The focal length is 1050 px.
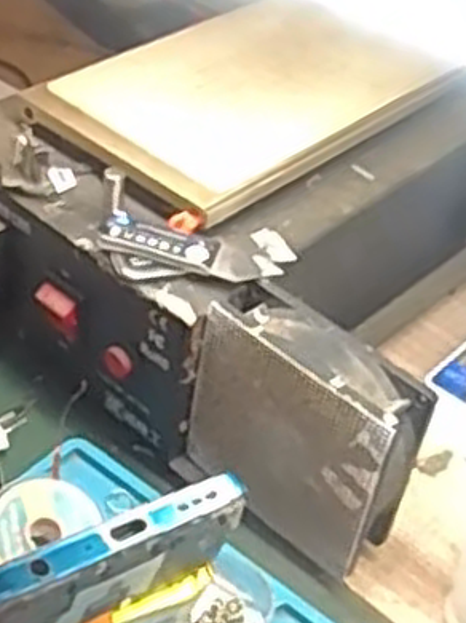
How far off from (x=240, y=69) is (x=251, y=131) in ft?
0.185

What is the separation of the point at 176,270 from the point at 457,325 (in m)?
0.196

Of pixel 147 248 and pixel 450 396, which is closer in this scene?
pixel 147 248

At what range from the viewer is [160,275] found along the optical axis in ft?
1.269

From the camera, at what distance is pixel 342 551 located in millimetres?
394

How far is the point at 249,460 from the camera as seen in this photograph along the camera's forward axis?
403 mm

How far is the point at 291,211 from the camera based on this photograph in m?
0.432

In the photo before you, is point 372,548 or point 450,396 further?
point 450,396

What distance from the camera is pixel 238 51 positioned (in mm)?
492

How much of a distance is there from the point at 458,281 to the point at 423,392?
0.193 m

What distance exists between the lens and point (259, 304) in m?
0.391

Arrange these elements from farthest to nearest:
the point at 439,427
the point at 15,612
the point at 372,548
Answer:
1. the point at 439,427
2. the point at 372,548
3. the point at 15,612

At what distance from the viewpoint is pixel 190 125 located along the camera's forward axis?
1.436 feet

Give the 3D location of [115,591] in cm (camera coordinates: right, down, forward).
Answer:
(-2.3, 5.4, 20.5)

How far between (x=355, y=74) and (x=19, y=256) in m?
0.178

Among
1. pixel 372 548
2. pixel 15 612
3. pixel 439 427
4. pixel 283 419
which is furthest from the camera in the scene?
pixel 439 427

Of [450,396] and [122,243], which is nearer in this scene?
[122,243]

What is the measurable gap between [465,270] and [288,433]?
205mm

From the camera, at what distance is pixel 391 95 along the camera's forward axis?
1.564 ft

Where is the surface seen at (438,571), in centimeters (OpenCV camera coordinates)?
(7.7, 9.8, 41.8)

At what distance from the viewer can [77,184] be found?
42.7cm

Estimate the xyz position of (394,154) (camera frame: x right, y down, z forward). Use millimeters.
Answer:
(72, -70, 473)

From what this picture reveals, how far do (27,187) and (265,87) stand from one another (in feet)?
0.401
